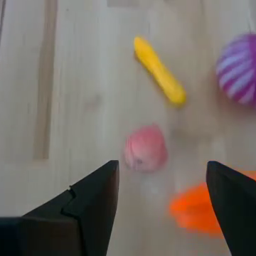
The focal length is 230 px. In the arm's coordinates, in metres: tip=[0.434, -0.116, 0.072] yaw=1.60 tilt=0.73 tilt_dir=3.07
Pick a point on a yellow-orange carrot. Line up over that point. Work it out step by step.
Yellow-orange carrot: at (158, 71)
Going straight down, the gripper lands at: (150, 186)
Offset right in the picture ≈ 0.005 m
Offset up in the picture ≈ 0.085 m
Picture right, in the arm's axes = (cos(yaw), sin(yaw)) = (cos(1.60), sin(1.60)) = (-0.029, 1.000)
Picture up, in the arm's axes = (-sin(yaw), cos(yaw)) = (-1.000, -0.029)
Move = offset right * picture right + offset up * picture up = 0.005 * (-0.029, 1.000) + 0.085 * (-1.000, -0.029) = (-0.085, 0.003) m
New position = tip + move = (0.434, -0.116) + (-0.085, 0.003) = (0.349, -0.113) m
Distance to move = sqrt((-0.085)^2 + 0.003^2) = 0.085 m
Lined up before the move (within 0.02 m)? 0.085 >= 0.02, so no
